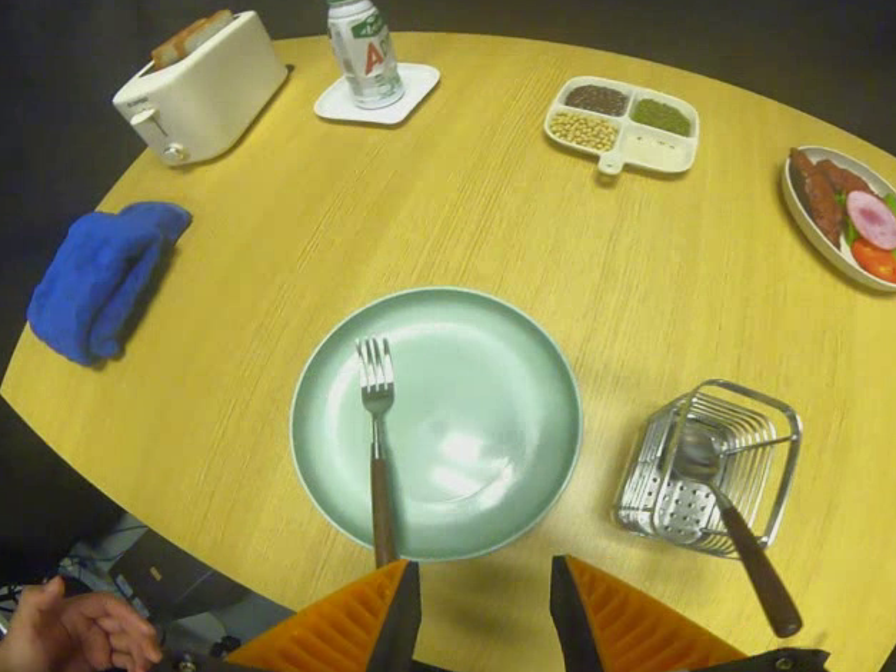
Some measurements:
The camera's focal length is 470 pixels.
If my eyes are on the white toaster and I'm where the camera is, should I glance right or left to spot the bottle seen at 363,46?
=> Right
In the camera image, which way does the gripper travel when it goes straight from the bottle seen at 363,46 over to the white toaster: right or left?
=> Left
